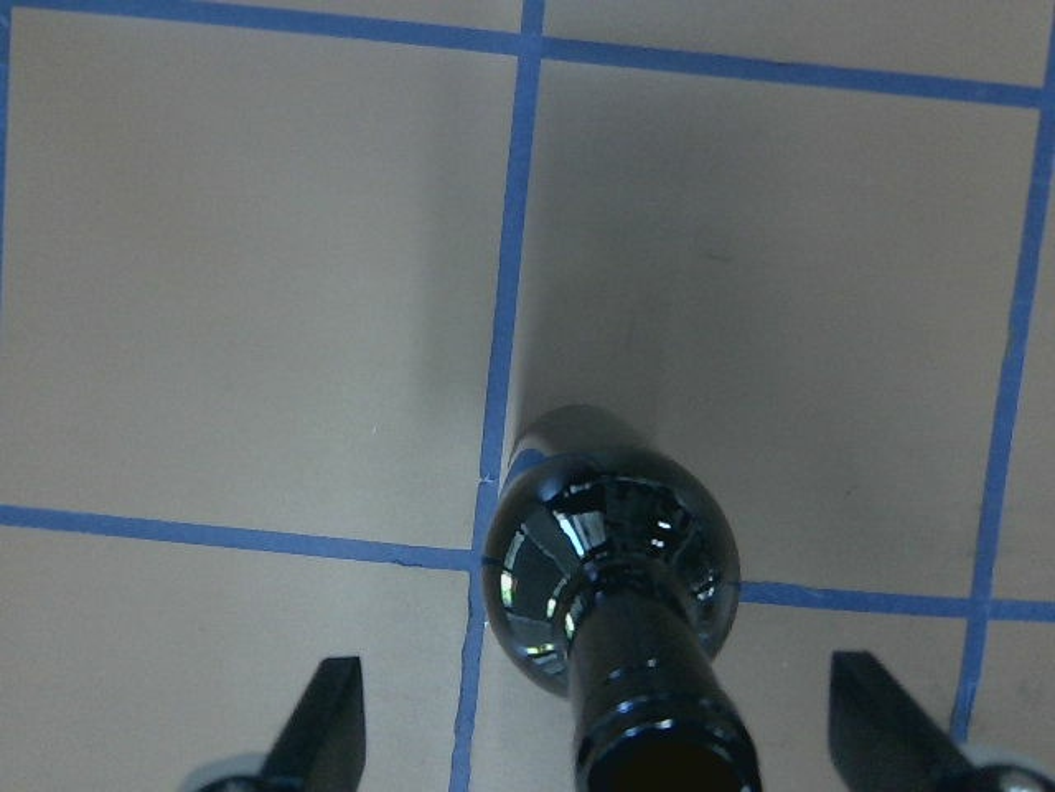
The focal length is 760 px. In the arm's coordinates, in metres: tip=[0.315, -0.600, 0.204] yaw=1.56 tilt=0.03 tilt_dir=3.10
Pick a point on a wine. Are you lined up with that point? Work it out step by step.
Wine: pixel (602, 553)
Where the gripper would land: (591, 672)
Gap right in the image ≈ 0.005 m
Gap up in the image ≈ 0.016 m
Image right, in the arm's axes = (cos(yaw), sin(yaw)) = (cos(1.56), sin(1.56)) = (0.011, 1.000)
Image up, in the arm's axes = (-sin(yaw), cos(yaw)) = (-1.000, 0.011)
Move = gap right × image right + gap up × image up = 0.005 × (0.011, 1.000) + 0.016 × (-1.000, 0.011) = (-0.016, 0.005) m
Target = tip + move = (0.315, -0.600) + (-0.016, 0.005) = (0.299, -0.595) m
Length of the move = √((-0.016)² + 0.005²) = 0.017 m
Lined up (within 0.02 m)? 0.017 < 0.02, so yes
